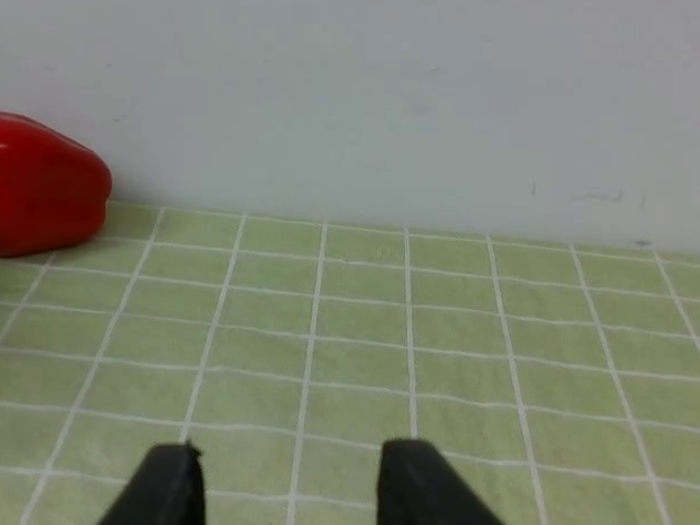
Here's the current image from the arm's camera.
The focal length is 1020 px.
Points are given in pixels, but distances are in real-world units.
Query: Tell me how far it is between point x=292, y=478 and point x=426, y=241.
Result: 229mm
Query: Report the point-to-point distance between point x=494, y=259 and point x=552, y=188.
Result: 55mm
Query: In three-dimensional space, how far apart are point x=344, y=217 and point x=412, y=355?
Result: 142mm
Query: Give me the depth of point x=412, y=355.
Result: 493mm
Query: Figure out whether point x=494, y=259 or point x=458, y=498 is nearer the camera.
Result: Point x=458, y=498
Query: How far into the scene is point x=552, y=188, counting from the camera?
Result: 600mm
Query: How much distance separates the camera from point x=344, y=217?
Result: 611mm
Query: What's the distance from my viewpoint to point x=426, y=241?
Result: 601mm
